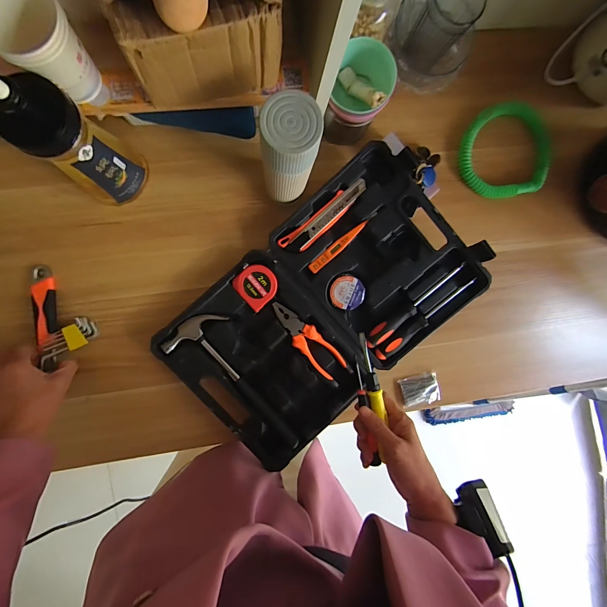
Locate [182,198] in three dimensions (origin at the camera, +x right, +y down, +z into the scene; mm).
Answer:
(-182, -158, 472)

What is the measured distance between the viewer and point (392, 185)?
0.445 meters

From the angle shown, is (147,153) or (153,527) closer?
(153,527)

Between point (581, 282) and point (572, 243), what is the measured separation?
0.252 ft

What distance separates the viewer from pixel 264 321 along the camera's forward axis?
472mm

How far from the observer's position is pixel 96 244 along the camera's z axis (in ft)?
1.511

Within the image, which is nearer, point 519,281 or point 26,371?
point 26,371

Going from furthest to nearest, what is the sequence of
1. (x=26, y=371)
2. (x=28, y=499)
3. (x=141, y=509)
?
(x=141, y=509)
(x=26, y=371)
(x=28, y=499)

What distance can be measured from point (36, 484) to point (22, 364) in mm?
143

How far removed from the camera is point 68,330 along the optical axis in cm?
44.6

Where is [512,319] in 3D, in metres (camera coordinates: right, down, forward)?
(0.367, 0.029, 0.550)

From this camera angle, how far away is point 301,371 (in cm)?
48.1

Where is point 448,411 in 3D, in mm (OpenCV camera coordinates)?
(589, 441, 1274)

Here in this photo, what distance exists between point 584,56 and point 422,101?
23.7 cm

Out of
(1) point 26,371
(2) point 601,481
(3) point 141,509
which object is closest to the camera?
(1) point 26,371

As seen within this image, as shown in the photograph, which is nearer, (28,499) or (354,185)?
(28,499)

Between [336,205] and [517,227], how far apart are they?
1.049ft

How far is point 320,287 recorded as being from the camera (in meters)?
0.471

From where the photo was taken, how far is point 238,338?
1.540ft

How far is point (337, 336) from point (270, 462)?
21.5cm

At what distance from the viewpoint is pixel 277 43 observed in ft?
0.995

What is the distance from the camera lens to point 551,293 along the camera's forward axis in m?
0.543

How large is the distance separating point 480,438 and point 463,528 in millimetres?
1916
